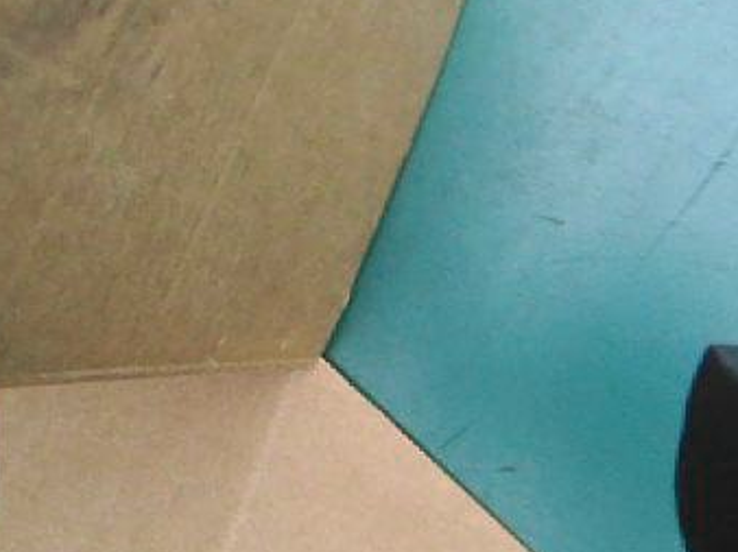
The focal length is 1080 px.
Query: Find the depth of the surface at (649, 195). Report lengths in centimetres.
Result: Approx. 23.8cm
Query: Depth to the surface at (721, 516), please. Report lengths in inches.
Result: Approx. 4.6in
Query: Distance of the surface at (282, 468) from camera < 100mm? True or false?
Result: False
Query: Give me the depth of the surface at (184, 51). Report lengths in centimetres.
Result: Approx. 14.0cm
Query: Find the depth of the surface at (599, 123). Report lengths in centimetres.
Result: Approx. 24.1cm
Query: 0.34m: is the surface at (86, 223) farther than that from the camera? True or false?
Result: False
